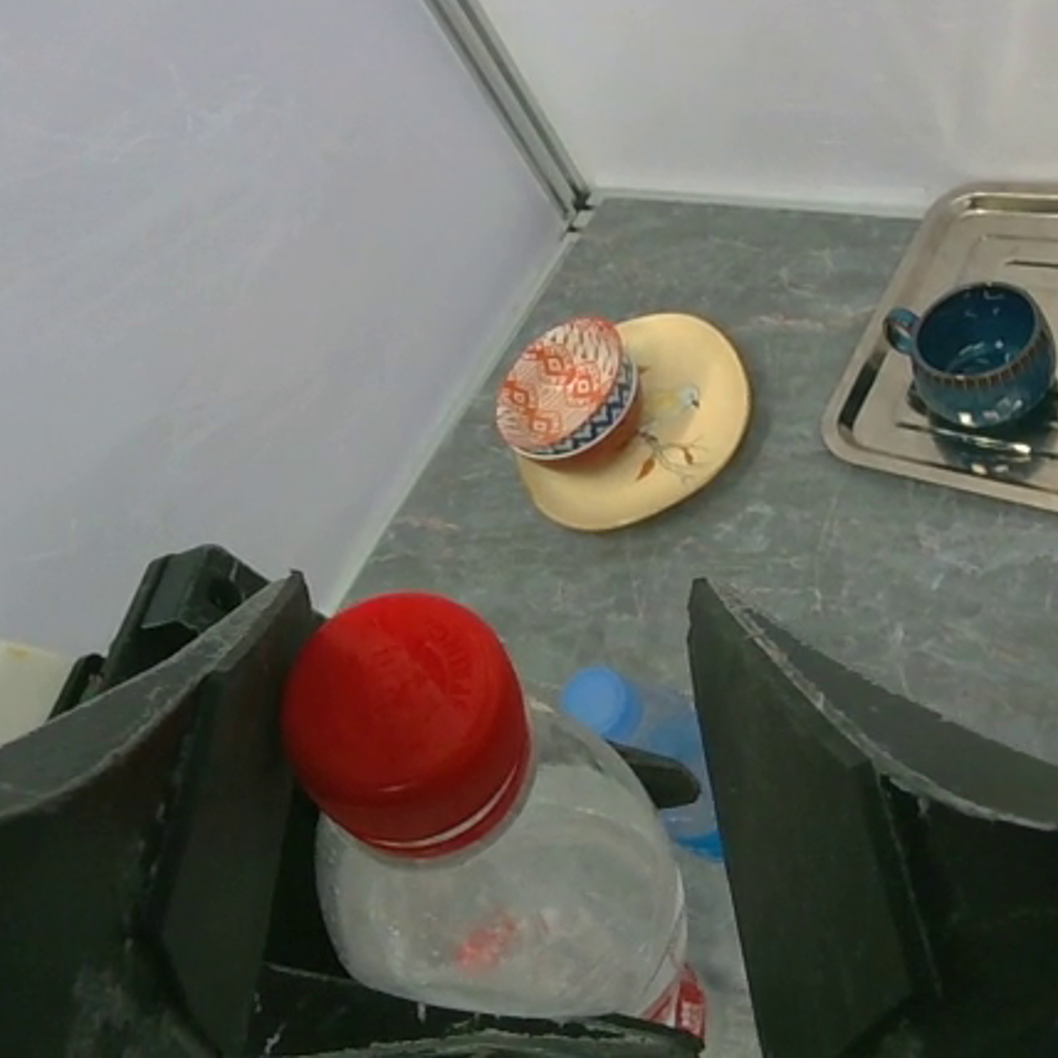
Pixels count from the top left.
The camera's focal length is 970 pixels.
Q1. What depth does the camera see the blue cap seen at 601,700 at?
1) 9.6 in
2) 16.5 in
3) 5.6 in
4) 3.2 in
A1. 2) 16.5 in

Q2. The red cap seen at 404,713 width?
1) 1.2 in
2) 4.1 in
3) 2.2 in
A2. 1) 1.2 in

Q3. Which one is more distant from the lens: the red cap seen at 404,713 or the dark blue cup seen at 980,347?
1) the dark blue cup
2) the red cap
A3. 1) the dark blue cup

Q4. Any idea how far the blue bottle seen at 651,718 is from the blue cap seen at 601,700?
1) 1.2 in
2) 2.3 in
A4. 1) 1.2 in

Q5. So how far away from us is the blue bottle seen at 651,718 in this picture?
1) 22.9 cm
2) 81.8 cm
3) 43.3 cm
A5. 3) 43.3 cm

